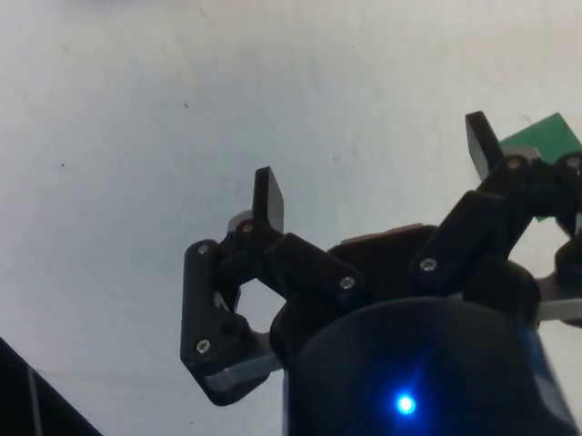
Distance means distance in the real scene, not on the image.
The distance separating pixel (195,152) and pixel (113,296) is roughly 19.5 cm.
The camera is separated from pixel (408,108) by 41.3 cm.
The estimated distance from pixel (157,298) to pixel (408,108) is 30.2 cm.
